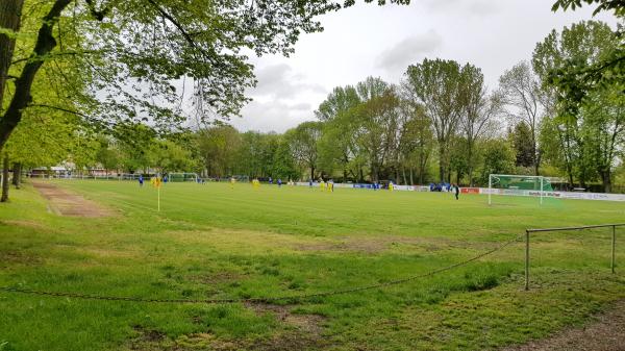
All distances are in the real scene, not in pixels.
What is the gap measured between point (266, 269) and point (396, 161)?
69839 mm

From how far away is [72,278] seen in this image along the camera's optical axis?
902 centimetres

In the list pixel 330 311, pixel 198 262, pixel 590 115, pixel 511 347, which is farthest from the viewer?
pixel 590 115

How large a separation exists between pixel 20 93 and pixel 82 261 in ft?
13.4

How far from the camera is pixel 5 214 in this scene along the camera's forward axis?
761 inches

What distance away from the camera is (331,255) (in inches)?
503

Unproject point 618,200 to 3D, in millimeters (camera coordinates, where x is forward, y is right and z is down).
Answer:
(48344, 33029, 2701)

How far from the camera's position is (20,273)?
9.22m

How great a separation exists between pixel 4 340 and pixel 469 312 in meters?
6.77

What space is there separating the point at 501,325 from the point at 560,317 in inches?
49.5

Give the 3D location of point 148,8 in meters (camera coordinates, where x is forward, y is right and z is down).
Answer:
(11.38, -4.17, -4.24)

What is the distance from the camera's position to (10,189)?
40.0 meters

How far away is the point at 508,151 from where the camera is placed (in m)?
75.9

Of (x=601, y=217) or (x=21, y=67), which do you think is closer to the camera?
(x=21, y=67)

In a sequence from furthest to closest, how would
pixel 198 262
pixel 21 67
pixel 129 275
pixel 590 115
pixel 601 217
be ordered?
pixel 590 115 > pixel 601 217 > pixel 21 67 > pixel 198 262 > pixel 129 275

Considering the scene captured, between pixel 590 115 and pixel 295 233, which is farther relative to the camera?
pixel 590 115

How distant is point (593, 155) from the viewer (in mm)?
54781

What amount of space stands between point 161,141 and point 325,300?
23.8 feet

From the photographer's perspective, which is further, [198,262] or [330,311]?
[198,262]

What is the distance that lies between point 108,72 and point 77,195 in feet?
107

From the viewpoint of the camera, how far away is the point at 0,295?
24.5 ft

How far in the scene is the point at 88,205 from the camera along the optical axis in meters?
29.3

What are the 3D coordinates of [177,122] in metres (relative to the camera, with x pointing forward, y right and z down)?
(12.33, -3.72, -1.46)
